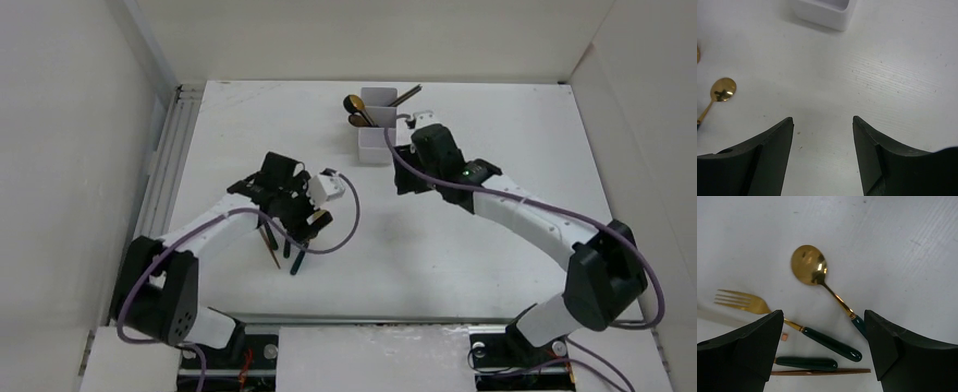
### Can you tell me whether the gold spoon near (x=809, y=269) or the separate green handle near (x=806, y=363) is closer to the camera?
gold spoon

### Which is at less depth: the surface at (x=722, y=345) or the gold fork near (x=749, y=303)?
surface at (x=722, y=345)

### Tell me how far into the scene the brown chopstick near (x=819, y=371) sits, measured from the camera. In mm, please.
221

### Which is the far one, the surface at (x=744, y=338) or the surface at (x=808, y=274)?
surface at (x=808, y=274)

